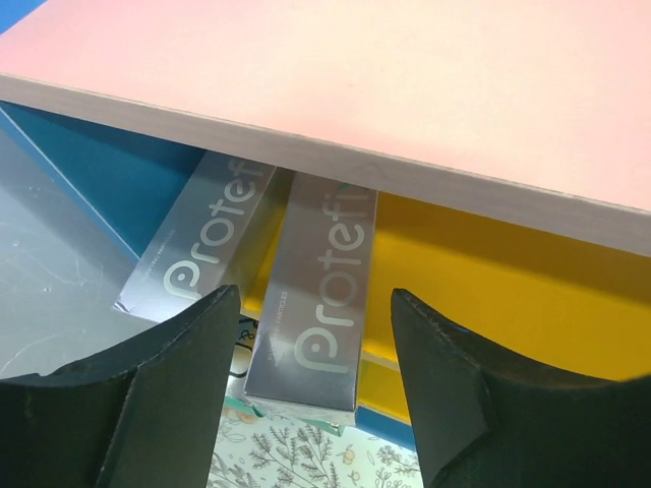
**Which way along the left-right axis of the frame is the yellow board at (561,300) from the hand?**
Right

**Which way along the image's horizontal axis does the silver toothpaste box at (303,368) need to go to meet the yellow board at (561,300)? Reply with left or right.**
Right

